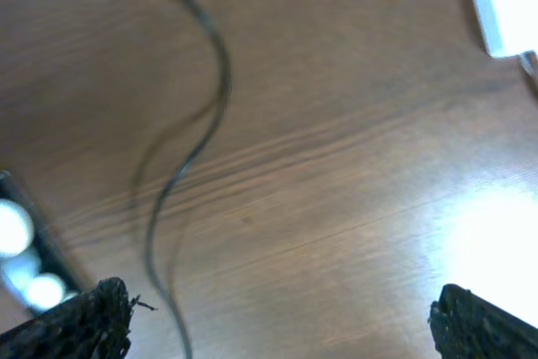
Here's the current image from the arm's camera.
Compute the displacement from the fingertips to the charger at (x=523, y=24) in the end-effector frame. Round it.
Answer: 18 cm right, 8 cm up, 20 cm forward
